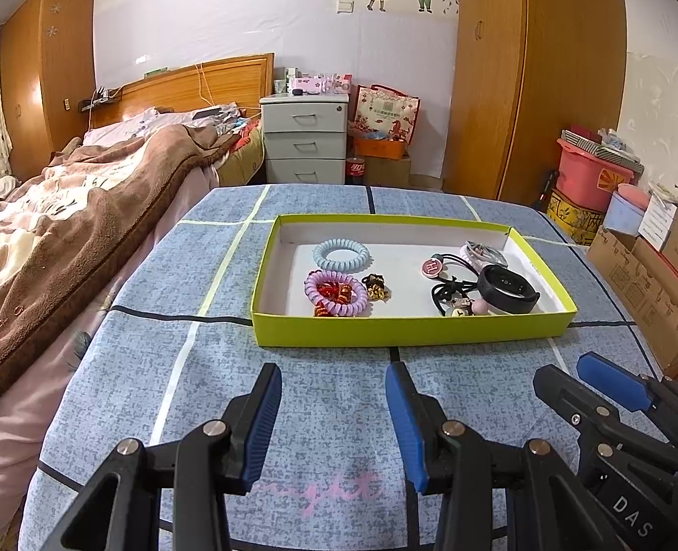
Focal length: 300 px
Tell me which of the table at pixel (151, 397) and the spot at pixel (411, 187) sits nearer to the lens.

table at pixel (151, 397)

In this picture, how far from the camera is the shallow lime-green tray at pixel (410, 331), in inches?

8.0

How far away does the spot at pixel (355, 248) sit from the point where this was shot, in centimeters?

30.8

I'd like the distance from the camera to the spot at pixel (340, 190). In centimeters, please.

44.1

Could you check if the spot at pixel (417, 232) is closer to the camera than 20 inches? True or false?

true

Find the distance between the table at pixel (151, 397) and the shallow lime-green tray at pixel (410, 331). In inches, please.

7.4

